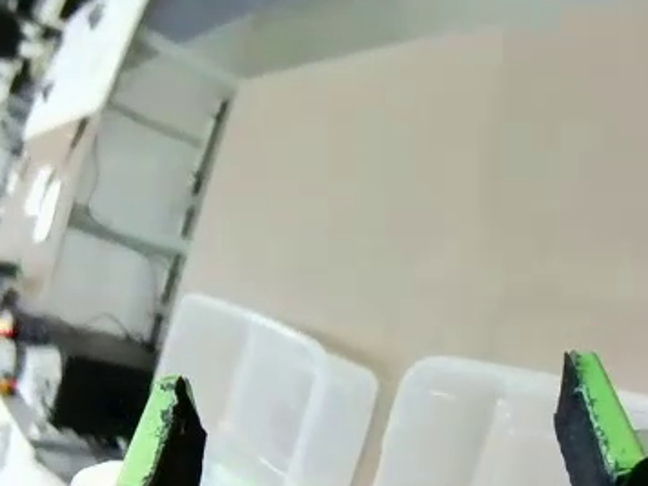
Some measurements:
Q1. What's the distance to pixel (133, 370) from the camera position? [centimeters] Just the number.
A1. 202.9

Q2. What's the distance to pixel (521, 150) from the camera position? [centimeters] Just the number.
A2. 62.9

Q3. What's the distance to pixel (46, 401) from the camera position? [centimeters] Just the number.
A3. 185.5

Q4. What's the distance to pixel (559, 48) from the camera position? [centimeters] Just the number.
A4. 62.2

Q5. What's the distance to pixel (151, 159) from the camera position? [centimeters] Just the number.
A5. 318.1

Q6. What's the distance to pixel (326, 306) from the camera position? [centimeters] Just the number.
A6. 79.5

